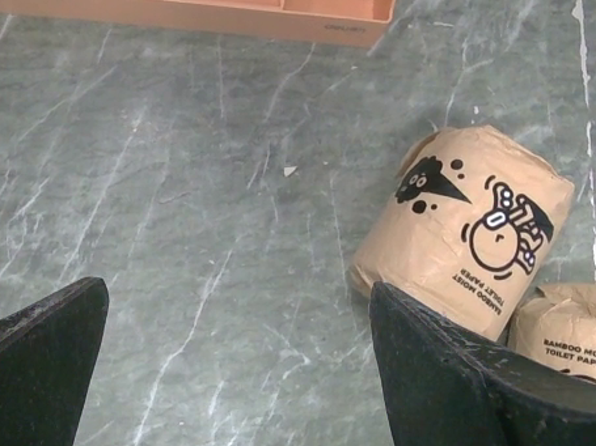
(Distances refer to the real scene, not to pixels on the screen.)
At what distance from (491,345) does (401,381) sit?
0.101ft

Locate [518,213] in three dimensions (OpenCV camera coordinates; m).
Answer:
(0.135, -0.005, 0.326)

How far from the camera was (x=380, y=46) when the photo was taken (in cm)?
43.4

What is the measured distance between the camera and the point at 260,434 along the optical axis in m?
0.380

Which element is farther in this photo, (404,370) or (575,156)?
(575,156)

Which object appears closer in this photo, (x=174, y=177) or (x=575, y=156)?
(x=174, y=177)

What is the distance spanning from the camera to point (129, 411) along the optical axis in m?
0.366

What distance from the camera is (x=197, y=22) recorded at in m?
0.397

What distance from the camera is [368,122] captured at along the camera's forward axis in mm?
424

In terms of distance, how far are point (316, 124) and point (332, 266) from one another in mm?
114

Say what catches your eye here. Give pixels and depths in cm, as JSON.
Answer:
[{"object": "table", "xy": [239, 308], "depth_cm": 38.9}, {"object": "printed rolls", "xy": [468, 229], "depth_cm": 32.0}]

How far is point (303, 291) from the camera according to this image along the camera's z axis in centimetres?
39.8

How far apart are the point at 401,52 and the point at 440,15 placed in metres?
0.051

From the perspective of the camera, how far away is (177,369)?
0.375m

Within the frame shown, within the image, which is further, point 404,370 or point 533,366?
point 404,370

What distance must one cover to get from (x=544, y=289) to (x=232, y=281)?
248 mm

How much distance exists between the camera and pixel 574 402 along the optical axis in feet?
0.234

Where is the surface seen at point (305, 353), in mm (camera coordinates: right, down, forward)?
(5, 100, 393)
